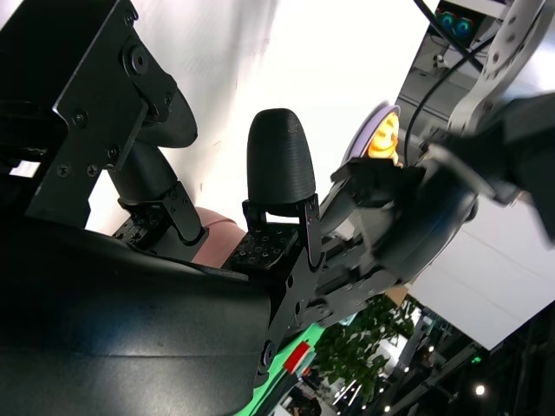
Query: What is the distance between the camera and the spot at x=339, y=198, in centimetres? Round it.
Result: Somewhere near 24cm.
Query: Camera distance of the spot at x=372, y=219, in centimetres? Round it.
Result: That's 25cm.
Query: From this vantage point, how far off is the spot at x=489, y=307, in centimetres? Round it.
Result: 221cm from the camera.
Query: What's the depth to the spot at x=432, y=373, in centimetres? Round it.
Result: 473cm, roughly.
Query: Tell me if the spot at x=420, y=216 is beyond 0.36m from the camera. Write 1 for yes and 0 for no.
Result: 0
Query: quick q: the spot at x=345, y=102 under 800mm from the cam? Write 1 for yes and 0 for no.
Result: 1
